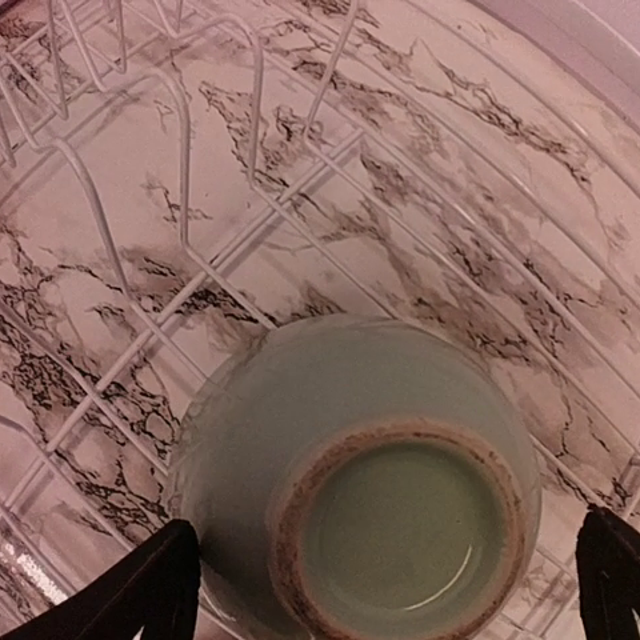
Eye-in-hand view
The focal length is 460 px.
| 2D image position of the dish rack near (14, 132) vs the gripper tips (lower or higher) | higher |
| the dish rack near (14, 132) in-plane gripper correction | 7.2 inches left, 3.9 inches up |
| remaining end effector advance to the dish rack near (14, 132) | 5.1 inches |
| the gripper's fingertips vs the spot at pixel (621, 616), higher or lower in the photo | higher |
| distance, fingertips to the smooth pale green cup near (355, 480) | 0.9 inches |
